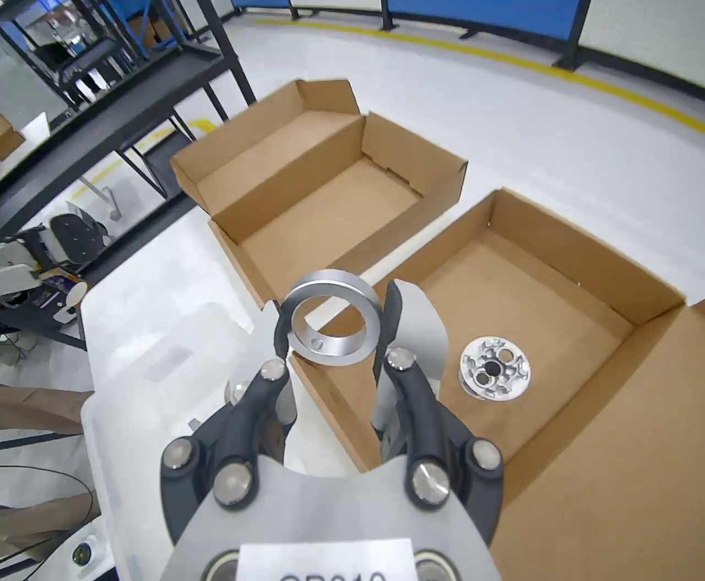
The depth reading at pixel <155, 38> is 2367 mm.
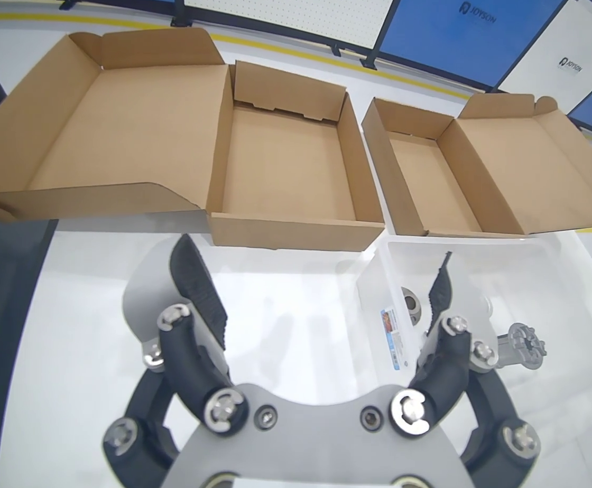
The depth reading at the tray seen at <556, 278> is 336 mm.
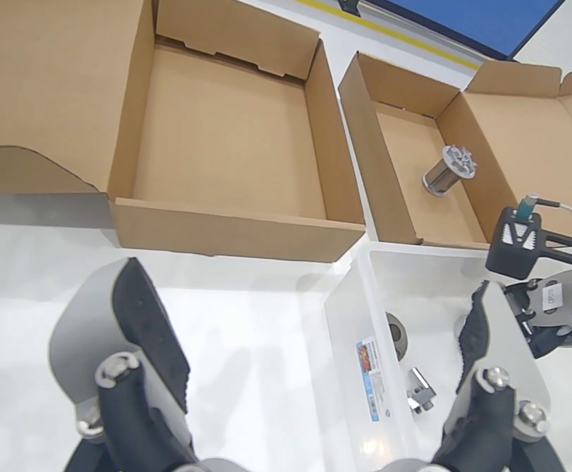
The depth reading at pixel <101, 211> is 312 mm.
